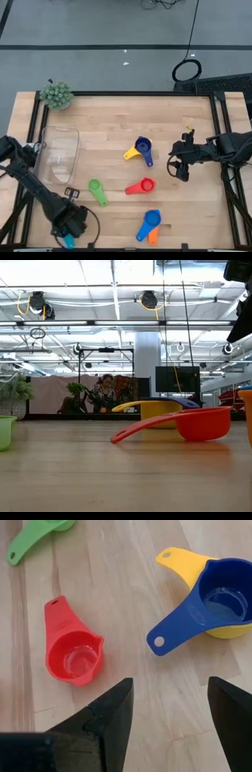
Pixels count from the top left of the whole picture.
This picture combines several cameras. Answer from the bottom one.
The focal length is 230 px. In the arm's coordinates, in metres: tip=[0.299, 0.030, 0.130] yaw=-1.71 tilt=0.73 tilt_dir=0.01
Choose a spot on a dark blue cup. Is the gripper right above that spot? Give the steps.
Dark blue cup: pixel (224, 597)
Where the gripper would land: (175, 712)
Error right in the image ≈ 0.061 m
Error up in the image ≈ 0.126 m
Image right, in the arm's axes = (cos(yaw), sin(yaw)) = (cos(-1.71), sin(-1.71)) = (-0.139, -0.990)
Image up, in the arm's axes = (-sin(yaw), cos(yaw)) = (0.990, -0.139)
Move = error right × image right + error up × image up = 0.061 × (-0.139, -0.990) + 0.126 × (0.990, -0.139) = (0.116, -0.078) m
Goal = tip + move = (0.299, 0.030) + (0.116, -0.078) = (0.415, -0.048) m
Length of the move = √(0.116² + (-0.078)²) = 0.140 m
Lined up (within 0.02 m)? 0.140 ≥ 0.02, so no
